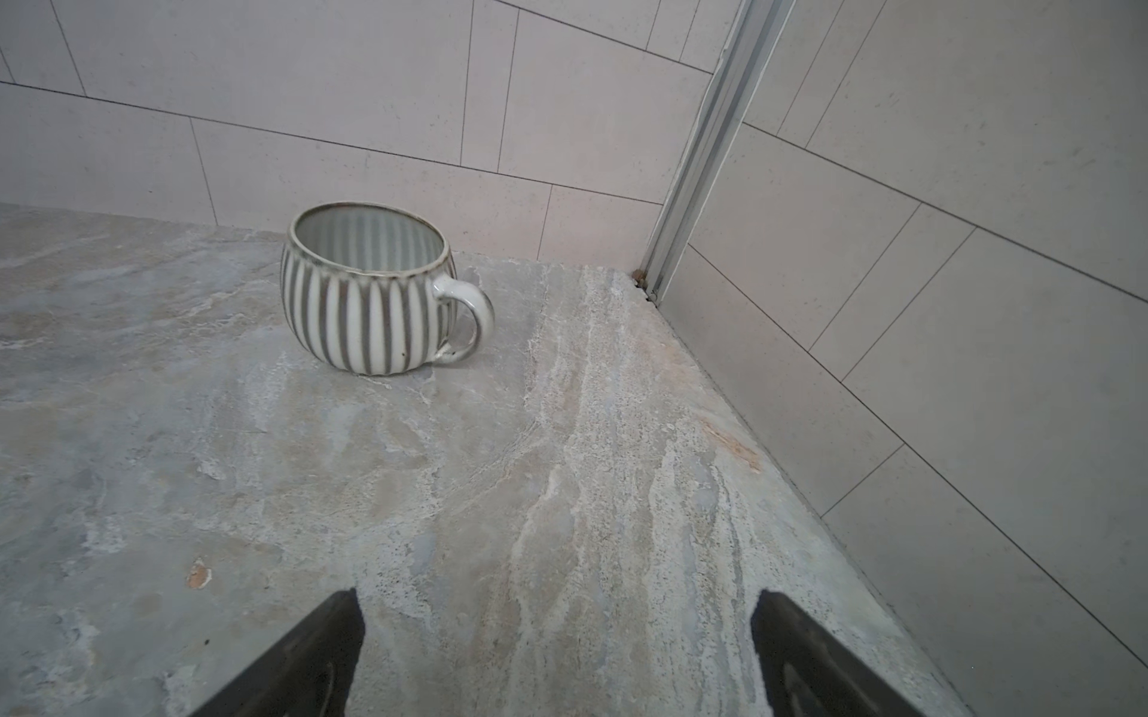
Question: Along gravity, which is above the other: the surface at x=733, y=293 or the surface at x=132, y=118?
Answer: It's the surface at x=132, y=118.

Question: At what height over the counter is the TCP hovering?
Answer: The drop is 9.4 centimeters.

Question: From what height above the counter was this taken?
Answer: It's 19.1 centimeters up.

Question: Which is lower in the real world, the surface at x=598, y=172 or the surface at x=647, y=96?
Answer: The surface at x=598, y=172 is lower.

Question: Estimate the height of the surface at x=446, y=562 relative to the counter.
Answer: It's 0.0 centimeters up.

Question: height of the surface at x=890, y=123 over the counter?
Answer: It's 19.8 centimeters up.

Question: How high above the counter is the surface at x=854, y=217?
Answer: It's 14.2 centimeters up.

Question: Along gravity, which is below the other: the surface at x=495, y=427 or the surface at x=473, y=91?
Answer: It's the surface at x=495, y=427.

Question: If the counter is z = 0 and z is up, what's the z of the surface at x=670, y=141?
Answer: Its height is 13.1 centimeters.

